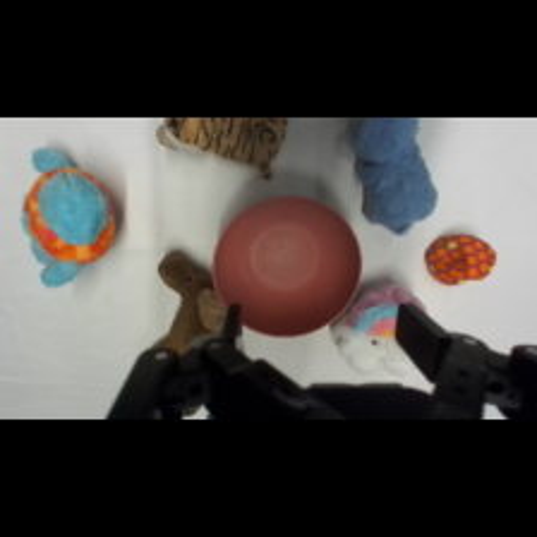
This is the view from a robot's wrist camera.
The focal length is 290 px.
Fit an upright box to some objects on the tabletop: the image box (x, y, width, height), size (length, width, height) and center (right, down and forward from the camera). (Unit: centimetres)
blue orange turtle plush: [24, 149, 91, 139]; [15.8, 9.7, 6.6]; [-23.3, -5.6, 35.1] cm
blue plush toy: [352, 117, 87, 118]; [12.7, 7.3, 7.1]; [13.8, -10.9, 33.4] cm
orange patterned plush ball: [427, 235, 69, 50]; [6.4, 5.4, 6.3]; [23.5, -1.6, 36.9] cm
pink bowl: [213, 197, 149, 139]; [17.1, 16.8, 5.5]; [2.3, -0.5, 37.5] cm

